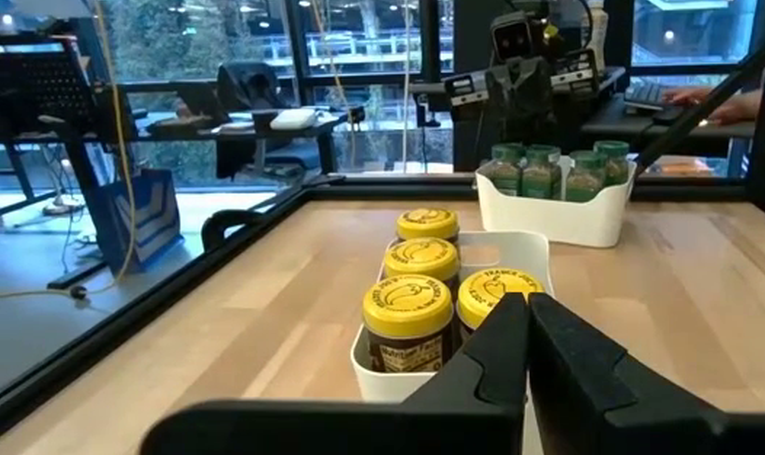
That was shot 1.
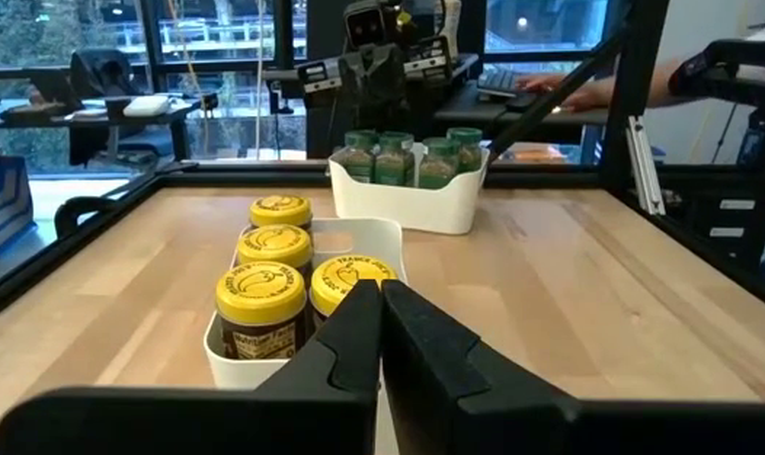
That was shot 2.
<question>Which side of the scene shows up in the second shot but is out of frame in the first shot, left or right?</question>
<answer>right</answer>
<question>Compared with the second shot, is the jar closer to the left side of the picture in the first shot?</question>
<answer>no</answer>
